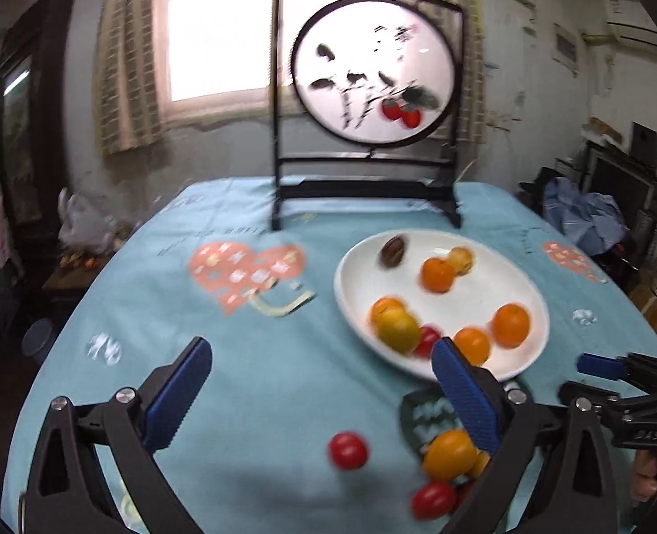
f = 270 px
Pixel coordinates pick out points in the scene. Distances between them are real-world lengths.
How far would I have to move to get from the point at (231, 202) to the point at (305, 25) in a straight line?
15.1 inches

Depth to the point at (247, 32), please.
30.7 inches

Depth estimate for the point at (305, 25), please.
13.2 inches

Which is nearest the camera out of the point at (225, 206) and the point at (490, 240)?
the point at (490, 240)

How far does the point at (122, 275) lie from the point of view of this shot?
11.7 inches

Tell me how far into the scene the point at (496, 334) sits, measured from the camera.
9.4 inches

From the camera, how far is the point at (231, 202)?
21.1 inches

